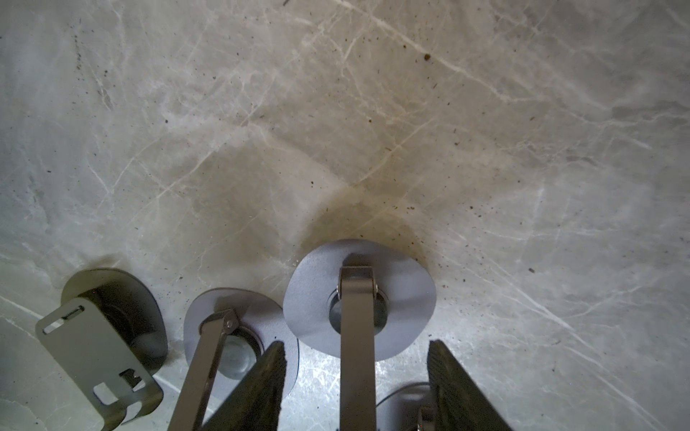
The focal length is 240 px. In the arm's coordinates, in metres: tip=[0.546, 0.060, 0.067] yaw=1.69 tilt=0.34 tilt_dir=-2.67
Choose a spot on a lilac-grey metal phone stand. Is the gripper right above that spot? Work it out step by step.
Lilac-grey metal phone stand: pixel (358, 298)
Where the gripper would land: (354, 352)
Gap right in the picture ≈ 0.000 m
Gap up in the picture ≈ 0.013 m
Picture right, in the arm's axes = (cos(yaw), sin(yaw)) = (cos(1.69), sin(1.69)) = (-0.119, 0.993)
Picture up, in the arm's axes = (-sin(yaw), cos(yaw)) = (-0.993, -0.119)
Move = gap right × picture right + gap up × picture up = 0.000 × (-0.119, 0.993) + 0.013 × (-0.993, -0.119) = (-0.013, -0.002) m
Target = tip + move = (0.546, 0.060) + (-0.013, -0.002) = (0.533, 0.058) m
Length of the move = √((-0.013)² + (-0.002)²) = 0.013 m
Lined up (within 0.02 m)? 0.013 < 0.02, so yes
